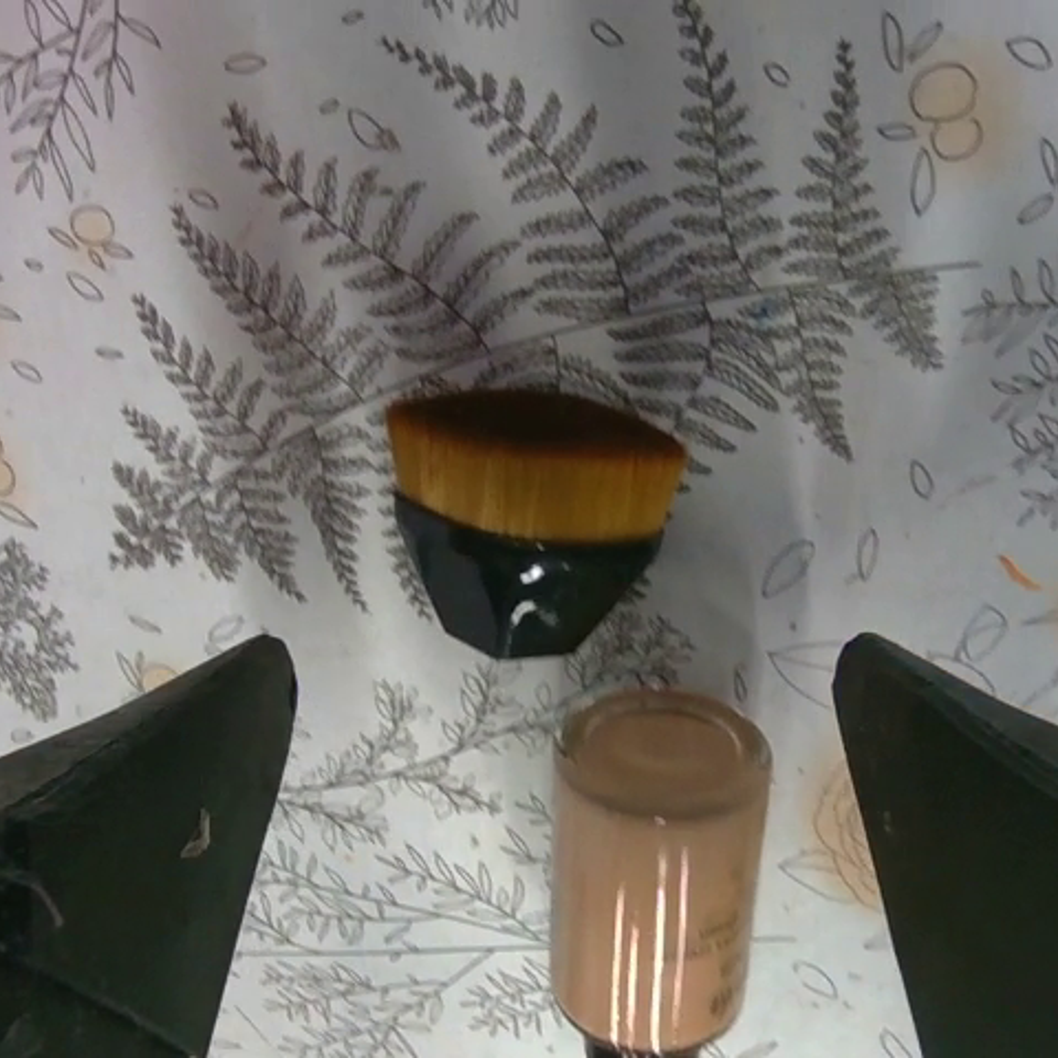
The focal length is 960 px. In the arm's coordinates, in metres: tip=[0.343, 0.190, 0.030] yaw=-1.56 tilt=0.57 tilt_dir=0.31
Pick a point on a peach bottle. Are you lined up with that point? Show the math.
Peach bottle: pixel (657, 860)
Where the gripper would land: (567, 649)
Offset right in the picture ≈ 0.017 m
Offset up in the picture ≈ -0.029 m
Picture right, in the arm's axes = (cos(yaw), sin(yaw)) = (cos(-1.56), sin(-1.56)) = (0.011, -1.000)
Picture up, in the arm's axes = (-sin(yaw), cos(yaw)) = (1.000, 0.011)
Move = offset right × picture right + offset up × picture up = 0.017 × (0.011, -1.000) + (-0.029) × (1.000, 0.011) = (-0.029, -0.017) m
Goal = tip + move = (0.343, 0.190) + (-0.029, -0.017) = (0.314, 0.173) m
Distance to move = √((-0.029)² + (-0.017)²) = 0.034 m
Lined up (within 0.02 m)? 0.034 ≥ 0.02, so no
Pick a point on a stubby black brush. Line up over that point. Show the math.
Stubby black brush: pixel (530, 519)
Where the gripper would land: (567, 649)
Offset right in the picture ≈ -0.004 m
Offset up in the picture ≈ 0.022 m
Picture right, in the arm's axes = (cos(yaw), sin(yaw)) = (cos(-1.56), sin(-1.56)) = (0.011, -1.000)
Picture up, in the arm's axes = (-sin(yaw), cos(yaw)) = (1.000, 0.011)
Move = offset right × picture right + offset up × picture up = -0.004 × (0.011, -1.000) + 0.022 × (1.000, 0.011) = (0.022, 0.004) m
Goal = tip + move = (0.343, 0.190) + (0.022, 0.004) = (0.365, 0.194) m
Distance to move = √(0.022² + 0.004²) = 0.022 m
Already lined up (within 0.02 m)? 0.022 ≥ 0.02, so no
